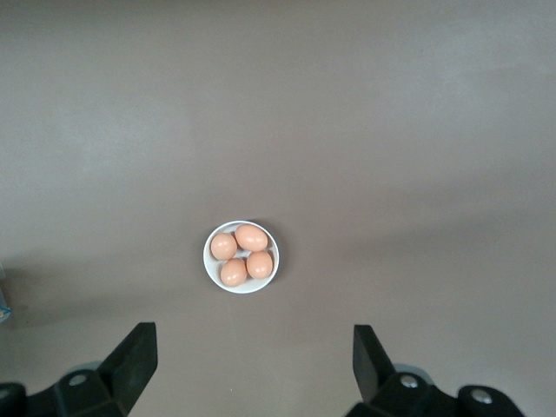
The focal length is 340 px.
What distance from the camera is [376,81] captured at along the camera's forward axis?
0.525 meters

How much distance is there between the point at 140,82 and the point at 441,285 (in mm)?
605

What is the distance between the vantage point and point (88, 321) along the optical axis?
0.599 m

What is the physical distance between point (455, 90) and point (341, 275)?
0.351 metres

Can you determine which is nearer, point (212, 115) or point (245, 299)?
point (212, 115)

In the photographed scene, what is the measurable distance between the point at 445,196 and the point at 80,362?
711 mm

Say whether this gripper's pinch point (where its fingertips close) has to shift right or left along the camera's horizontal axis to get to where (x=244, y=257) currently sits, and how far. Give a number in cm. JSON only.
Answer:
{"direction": "left", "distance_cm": 4.6}

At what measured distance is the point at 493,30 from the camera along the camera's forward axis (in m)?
0.512

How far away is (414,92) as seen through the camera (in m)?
0.528

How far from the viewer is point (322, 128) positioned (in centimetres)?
53.8

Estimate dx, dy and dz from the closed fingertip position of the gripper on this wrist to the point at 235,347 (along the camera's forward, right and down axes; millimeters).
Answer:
(440, -69, 188)

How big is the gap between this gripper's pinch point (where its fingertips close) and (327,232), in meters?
0.413

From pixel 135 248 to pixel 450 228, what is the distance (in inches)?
21.15

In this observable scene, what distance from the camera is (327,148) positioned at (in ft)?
1.785

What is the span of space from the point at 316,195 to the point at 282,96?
6.59 inches

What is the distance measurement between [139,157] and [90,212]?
128mm

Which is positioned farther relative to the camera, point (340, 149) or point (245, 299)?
point (245, 299)

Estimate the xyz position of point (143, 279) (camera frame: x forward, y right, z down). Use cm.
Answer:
(58.5, -23.8, 12.1)

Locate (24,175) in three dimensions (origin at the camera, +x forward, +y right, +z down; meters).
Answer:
(0.556, -0.427, -0.057)

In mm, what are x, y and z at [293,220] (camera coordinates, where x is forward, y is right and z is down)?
(564, 21, 17)

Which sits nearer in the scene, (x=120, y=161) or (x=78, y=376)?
(x=78, y=376)

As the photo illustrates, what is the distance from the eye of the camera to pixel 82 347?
607 millimetres

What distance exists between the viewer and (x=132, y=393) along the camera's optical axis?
0.125 m

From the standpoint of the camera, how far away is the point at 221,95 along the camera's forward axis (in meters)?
0.532

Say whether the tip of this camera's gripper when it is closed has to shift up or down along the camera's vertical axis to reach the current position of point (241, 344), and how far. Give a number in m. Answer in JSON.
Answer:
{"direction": "down", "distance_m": 0.182}
